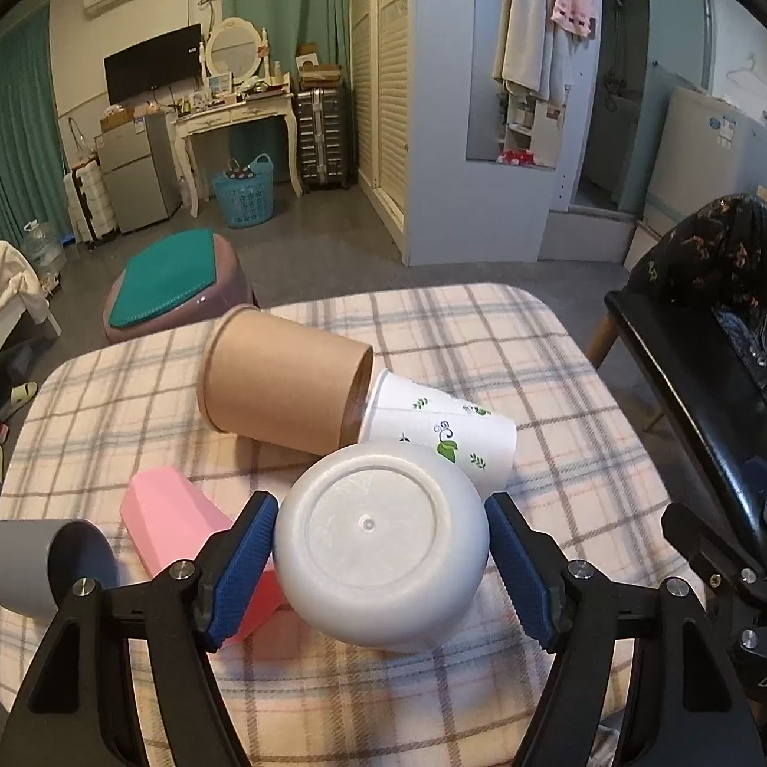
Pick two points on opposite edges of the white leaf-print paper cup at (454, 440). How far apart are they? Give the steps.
Real span: about 8.4 cm
Edge pixels: (365, 404), (513, 464)
Apparent span = sqrt((513 - 365)^2 + (464 - 404)^2) = 160 px
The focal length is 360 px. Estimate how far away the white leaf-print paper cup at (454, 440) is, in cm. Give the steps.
Depth = focal length * real span / apparent span = 360 * 8.4 / 160 = 18.9 cm
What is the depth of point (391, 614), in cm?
8.0
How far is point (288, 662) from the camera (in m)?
0.16
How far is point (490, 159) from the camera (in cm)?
106.8
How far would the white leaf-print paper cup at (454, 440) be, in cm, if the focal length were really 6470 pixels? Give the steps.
Depth = focal length * real span / apparent span = 6470 * 8.4 / 160 = 339.7 cm
